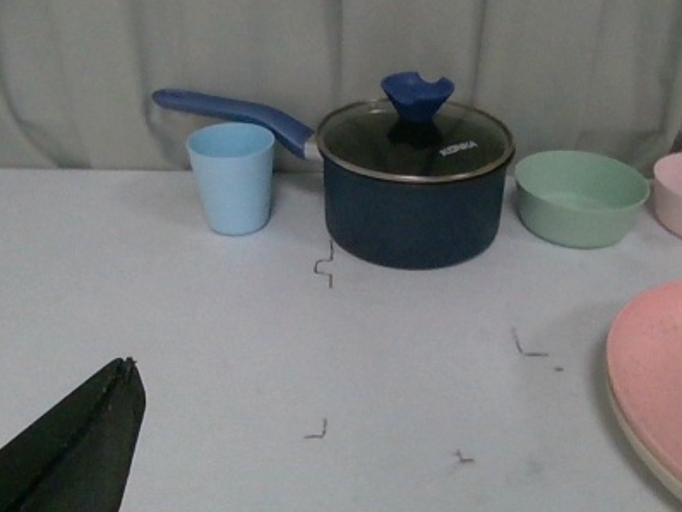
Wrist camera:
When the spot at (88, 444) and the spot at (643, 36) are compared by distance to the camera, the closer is the spot at (88, 444).
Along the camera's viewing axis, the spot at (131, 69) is 63cm out.
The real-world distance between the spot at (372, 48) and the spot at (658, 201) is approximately 30cm.
